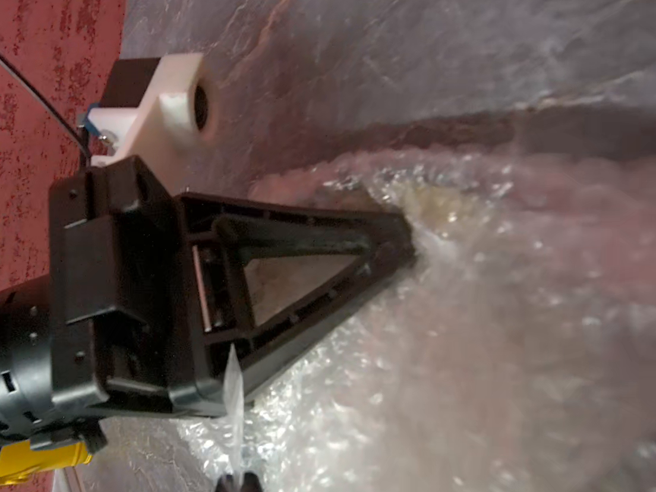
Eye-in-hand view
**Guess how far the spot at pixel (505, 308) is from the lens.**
13.6 centimeters

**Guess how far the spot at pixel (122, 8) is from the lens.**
49.6 centimeters

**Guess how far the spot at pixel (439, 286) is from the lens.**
15.1 centimeters

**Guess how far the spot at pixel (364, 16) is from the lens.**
19.0 centimeters

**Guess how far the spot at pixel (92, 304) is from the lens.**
9.6 centimeters

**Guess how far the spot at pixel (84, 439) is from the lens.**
13.2 centimeters

